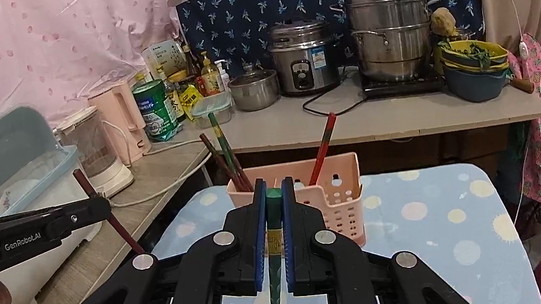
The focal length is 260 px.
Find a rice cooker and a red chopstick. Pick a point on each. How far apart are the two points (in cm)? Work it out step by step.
Rice cooker: at (302, 48), depth ≈ 86.8 cm
Red chopstick: at (332, 116), depth ≈ 35.0 cm
Gap across the image ≈ 24.7 cm
Depth gap = 86.8 - 35.0 = 51.8 cm
Total distance = √(gap across the image² + depth gap²) = √(24.7² + 51.8²) = 57.4 cm
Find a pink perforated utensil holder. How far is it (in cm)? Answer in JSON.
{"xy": [337, 192], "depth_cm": 39.6}
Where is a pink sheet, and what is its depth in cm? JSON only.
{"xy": [61, 33], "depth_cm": 58.7}
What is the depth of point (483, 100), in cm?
58.8
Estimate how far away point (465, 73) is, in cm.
57.4
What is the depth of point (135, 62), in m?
1.003
